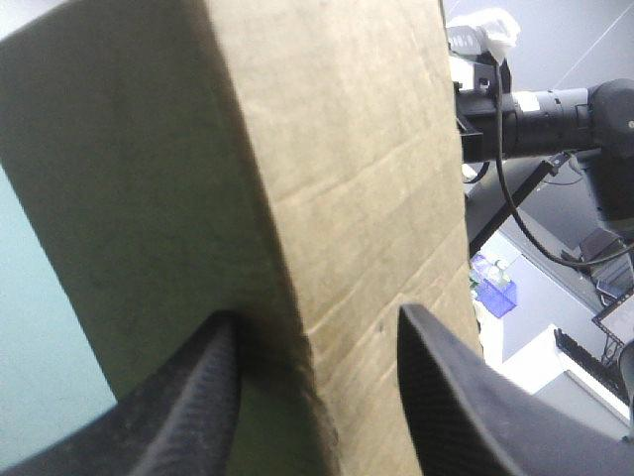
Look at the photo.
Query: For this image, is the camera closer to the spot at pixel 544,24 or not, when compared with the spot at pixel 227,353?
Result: No
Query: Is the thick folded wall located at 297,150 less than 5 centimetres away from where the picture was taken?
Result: No
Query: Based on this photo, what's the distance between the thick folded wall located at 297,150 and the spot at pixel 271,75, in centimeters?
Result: 1.7 centimetres
